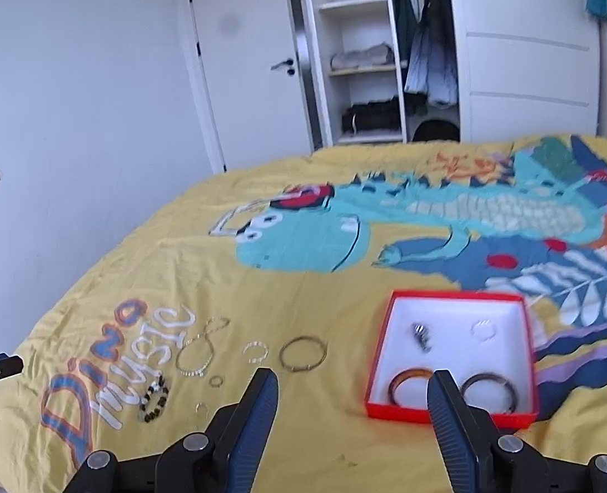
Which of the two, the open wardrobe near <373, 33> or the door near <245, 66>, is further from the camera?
door
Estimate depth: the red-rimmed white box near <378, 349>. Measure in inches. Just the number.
16.8
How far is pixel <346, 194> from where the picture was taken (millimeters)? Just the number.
955
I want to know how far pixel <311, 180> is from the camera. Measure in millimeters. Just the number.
1133
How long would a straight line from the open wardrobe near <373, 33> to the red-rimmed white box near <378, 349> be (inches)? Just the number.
79.4
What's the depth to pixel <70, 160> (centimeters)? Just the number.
148.8
